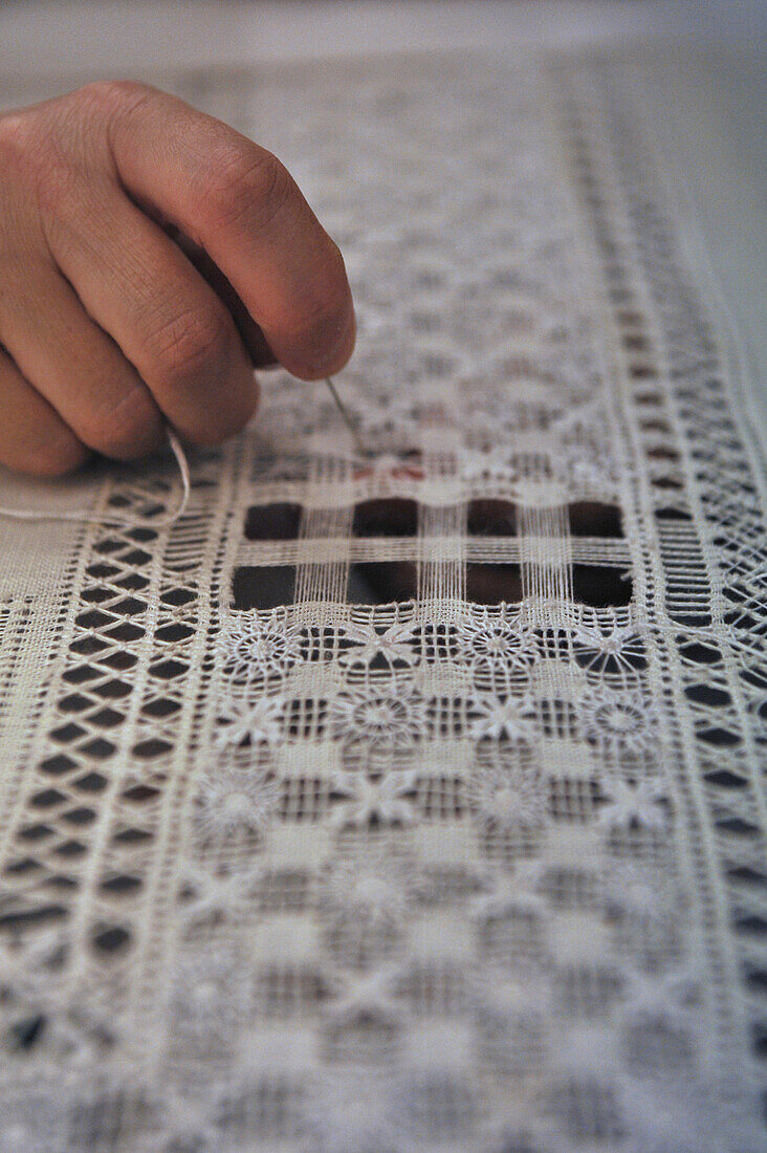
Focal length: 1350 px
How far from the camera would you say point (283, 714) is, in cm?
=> 20.5 centimeters
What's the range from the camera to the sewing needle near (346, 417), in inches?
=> 10.2 inches
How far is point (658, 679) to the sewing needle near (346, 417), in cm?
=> 8.3 centimeters
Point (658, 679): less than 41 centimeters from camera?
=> yes
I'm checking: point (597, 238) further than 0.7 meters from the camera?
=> no
